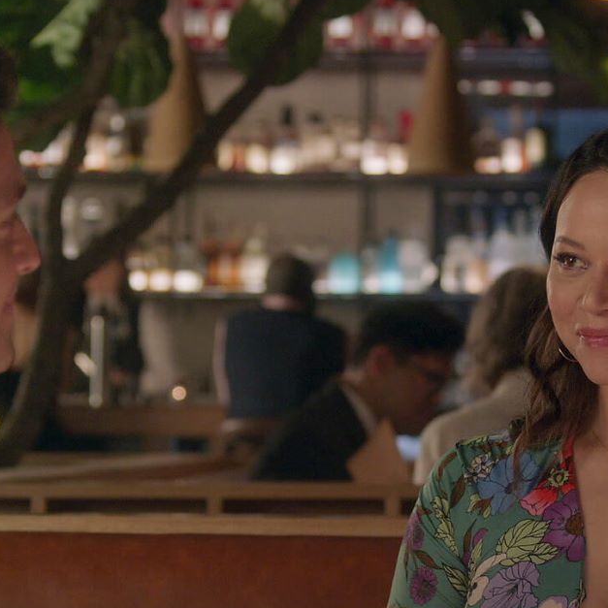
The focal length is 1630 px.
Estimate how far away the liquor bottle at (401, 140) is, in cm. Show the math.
Endpoints: (403, 108), (397, 174)
True size ≈ 28.9 cm
Size in the image = √((403 - 397)² + (174 - 108)²) = 66 px
Distance from the camera = focal length × true size / size in the image = 1630 × 28.9 / 66 = 713.7 cm
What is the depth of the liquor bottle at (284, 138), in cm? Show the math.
Endpoints: (285, 103), (284, 174)
True size ≈ 31.1 cm
Size in the image = √((285 - 284)² + (174 - 103)²) = 71 px
Distance from the camera = focal length × true size / size in the image = 1630 × 31.1 / 71 = 714.0 cm
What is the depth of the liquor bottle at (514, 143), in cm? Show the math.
Endpoints: (511, 106), (514, 173)
True size ≈ 28.9 cm
Size in the image = √((514 - 511)² + (173 - 106)²) = 67 px
Distance from the camera = focal length × true size / size in the image = 1630 × 28.9 / 67 = 703.1 cm
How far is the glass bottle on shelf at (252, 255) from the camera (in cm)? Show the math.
Endpoints: (260, 225), (248, 293)
True size ≈ 30.5 cm
Size in the image = √((260 - 248)² + (293 - 225)²) = 69 px
Distance from the camera = focal length × true size / size in the image = 1630 × 30.5 / 69 = 720.5 cm
